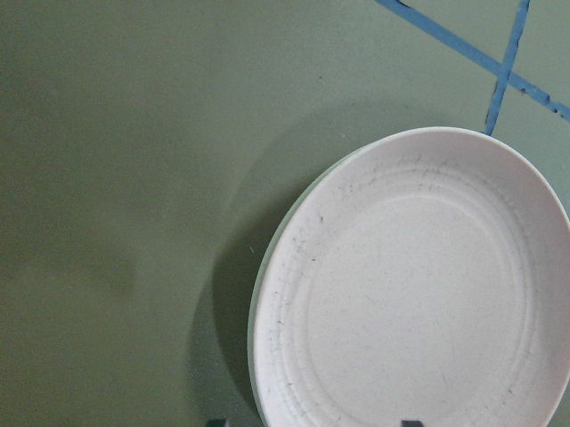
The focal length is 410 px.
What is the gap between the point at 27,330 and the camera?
205 millimetres

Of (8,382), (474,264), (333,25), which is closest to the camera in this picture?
(8,382)

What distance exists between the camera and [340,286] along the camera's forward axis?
24.8 cm

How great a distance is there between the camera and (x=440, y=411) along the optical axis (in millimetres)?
275

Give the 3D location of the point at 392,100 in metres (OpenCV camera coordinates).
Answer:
(0.070, -0.076, 0.271)

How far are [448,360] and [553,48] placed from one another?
250 millimetres

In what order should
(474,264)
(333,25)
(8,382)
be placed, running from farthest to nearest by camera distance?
1. (474,264)
2. (333,25)
3. (8,382)

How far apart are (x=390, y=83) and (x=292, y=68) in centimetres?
6.8

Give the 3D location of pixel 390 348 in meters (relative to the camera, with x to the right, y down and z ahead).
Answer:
(0.066, 0.083, 0.261)

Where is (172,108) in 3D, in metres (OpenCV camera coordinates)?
(-0.061, -0.058, 0.225)

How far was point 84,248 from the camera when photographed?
213mm

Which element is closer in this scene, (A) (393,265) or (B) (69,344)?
(B) (69,344)

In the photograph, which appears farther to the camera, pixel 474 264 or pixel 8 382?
pixel 474 264

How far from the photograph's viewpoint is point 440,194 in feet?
0.874

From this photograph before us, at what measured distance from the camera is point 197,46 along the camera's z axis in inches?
8.98

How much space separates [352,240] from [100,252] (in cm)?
14.0

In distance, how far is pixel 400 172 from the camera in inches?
9.87

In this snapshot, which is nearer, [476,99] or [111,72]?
[111,72]

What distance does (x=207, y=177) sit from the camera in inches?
9.14

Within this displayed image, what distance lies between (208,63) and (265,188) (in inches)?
3.00

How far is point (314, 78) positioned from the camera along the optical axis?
25.2 centimetres

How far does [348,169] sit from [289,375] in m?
0.122

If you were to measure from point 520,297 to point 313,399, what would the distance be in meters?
0.165
